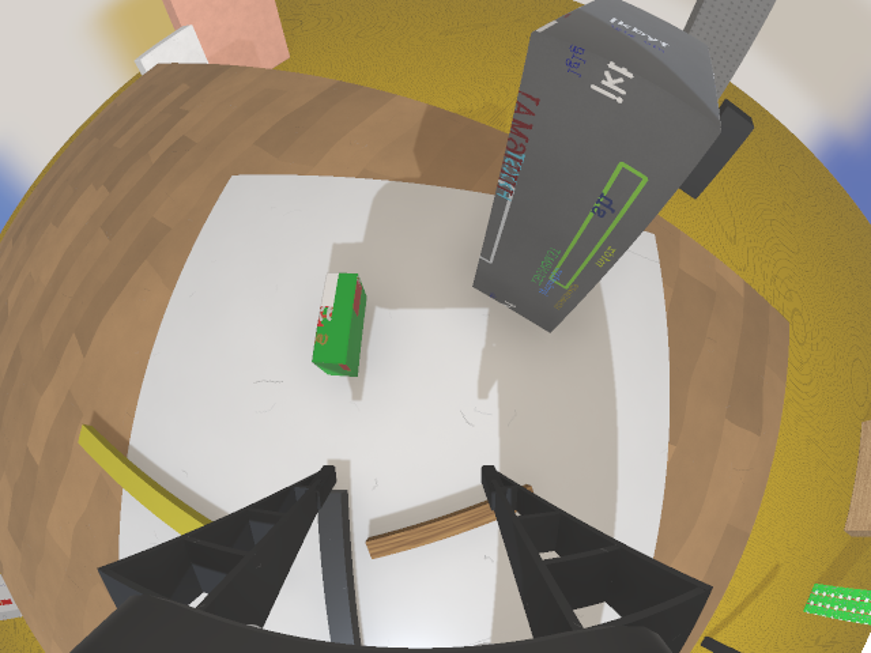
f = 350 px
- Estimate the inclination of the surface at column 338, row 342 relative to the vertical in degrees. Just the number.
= 90
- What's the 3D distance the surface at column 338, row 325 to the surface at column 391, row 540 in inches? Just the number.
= 4.7
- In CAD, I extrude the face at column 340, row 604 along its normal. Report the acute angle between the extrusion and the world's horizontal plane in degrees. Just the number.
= 89
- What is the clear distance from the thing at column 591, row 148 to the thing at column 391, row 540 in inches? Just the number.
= 3.7
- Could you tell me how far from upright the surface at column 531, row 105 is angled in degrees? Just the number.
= 0
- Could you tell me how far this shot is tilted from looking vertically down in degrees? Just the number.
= 20
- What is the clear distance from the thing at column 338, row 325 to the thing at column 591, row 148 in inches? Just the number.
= 2.7
